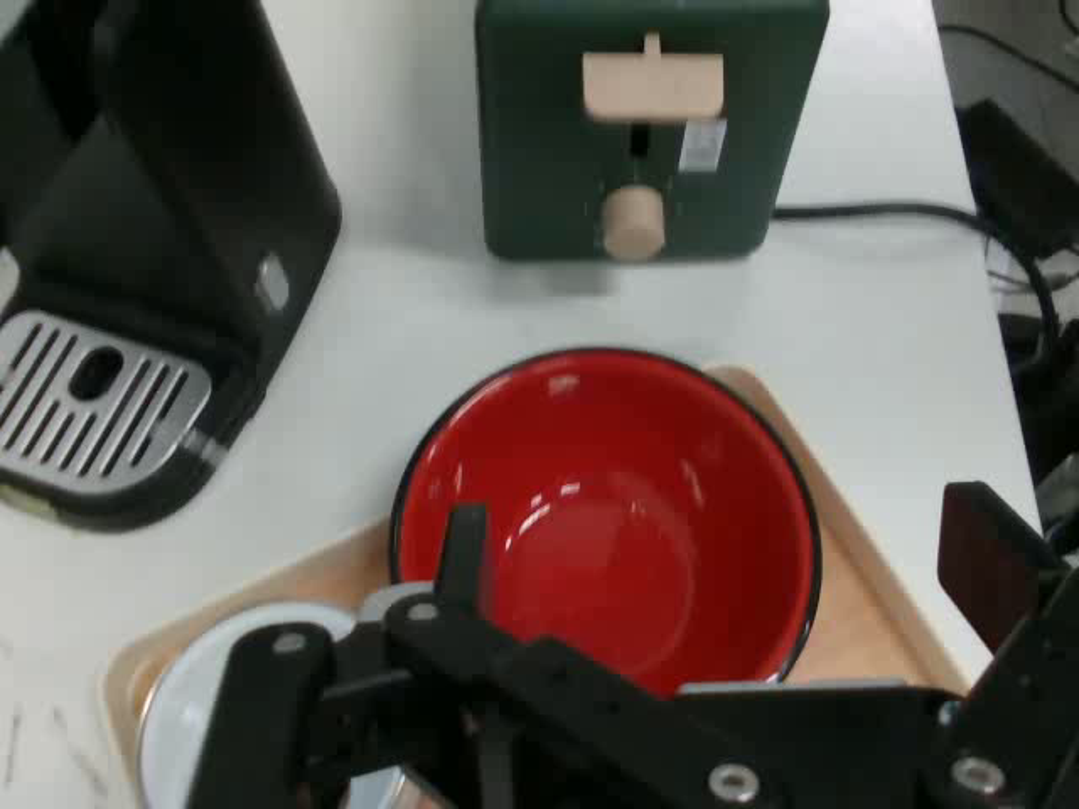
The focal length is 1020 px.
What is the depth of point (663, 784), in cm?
9.3
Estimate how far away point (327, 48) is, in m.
0.558
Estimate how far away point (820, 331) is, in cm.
47.6
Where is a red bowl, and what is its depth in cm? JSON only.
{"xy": [606, 504], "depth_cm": 42.5}
